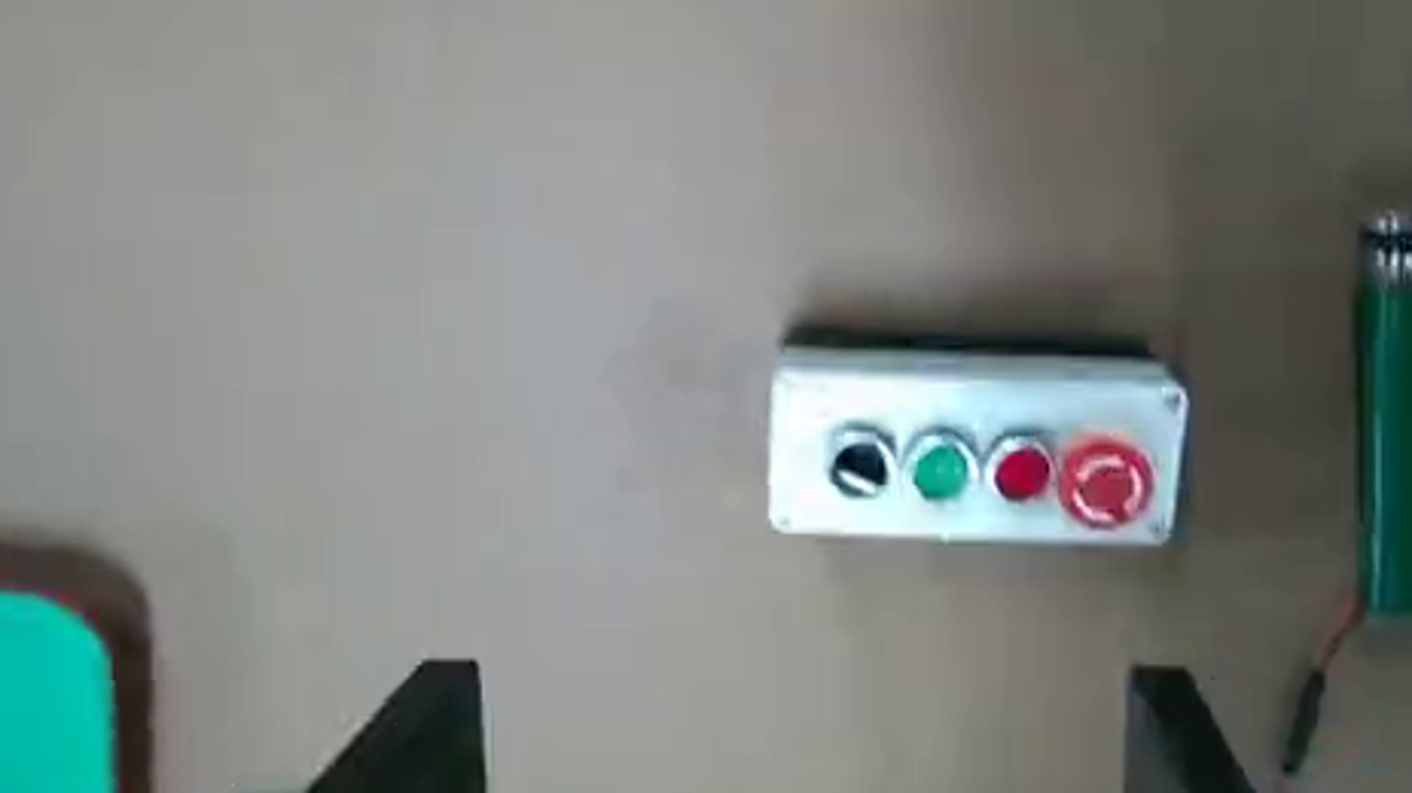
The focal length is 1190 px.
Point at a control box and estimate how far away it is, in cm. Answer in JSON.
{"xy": [977, 452], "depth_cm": 48.7}
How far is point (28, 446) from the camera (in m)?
0.55
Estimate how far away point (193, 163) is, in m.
0.51
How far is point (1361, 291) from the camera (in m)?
0.50
